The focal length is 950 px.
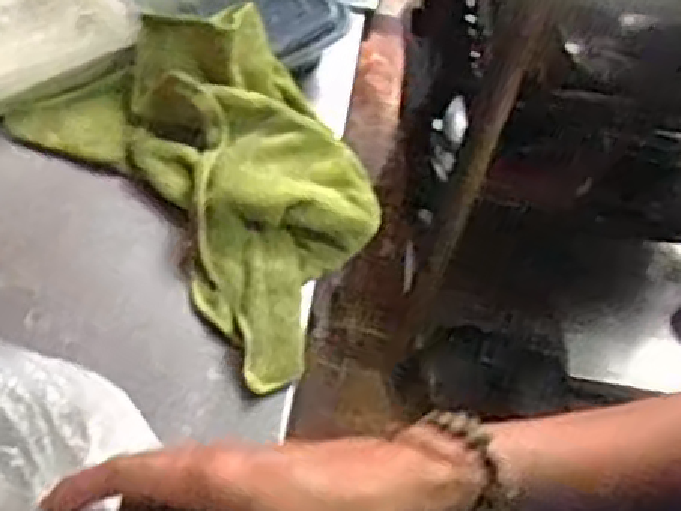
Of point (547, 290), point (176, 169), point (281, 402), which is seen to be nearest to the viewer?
point (281, 402)

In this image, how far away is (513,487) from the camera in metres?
0.386

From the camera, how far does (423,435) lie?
0.401 m

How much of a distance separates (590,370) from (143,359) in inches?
41.25

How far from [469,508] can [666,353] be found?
121.9 cm

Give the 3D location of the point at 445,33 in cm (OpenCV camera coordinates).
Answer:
(15.7, -33.7, 145.5)

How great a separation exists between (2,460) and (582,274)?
1.241 m

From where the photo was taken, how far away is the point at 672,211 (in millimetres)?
1517

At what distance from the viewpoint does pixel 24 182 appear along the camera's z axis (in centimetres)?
63.8

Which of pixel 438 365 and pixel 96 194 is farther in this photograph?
pixel 438 365

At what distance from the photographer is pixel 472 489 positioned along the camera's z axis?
1.250 ft

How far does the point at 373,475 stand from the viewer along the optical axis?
14.91 inches

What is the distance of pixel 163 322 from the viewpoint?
1.942ft

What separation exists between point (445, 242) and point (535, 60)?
0.381 m

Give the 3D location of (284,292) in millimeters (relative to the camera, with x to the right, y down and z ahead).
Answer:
(-36, 23, 603)

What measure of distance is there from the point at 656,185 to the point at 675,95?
174mm

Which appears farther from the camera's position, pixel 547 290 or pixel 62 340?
pixel 547 290

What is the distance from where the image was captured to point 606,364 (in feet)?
4.953

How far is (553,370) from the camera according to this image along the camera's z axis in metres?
1.464

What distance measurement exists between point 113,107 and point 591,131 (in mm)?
907

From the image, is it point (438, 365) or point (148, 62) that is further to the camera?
point (438, 365)

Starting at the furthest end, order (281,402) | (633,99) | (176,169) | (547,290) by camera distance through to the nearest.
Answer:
(547,290), (633,99), (176,169), (281,402)

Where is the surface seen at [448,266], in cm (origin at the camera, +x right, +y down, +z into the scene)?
(16.7, 1.6, 155.3)
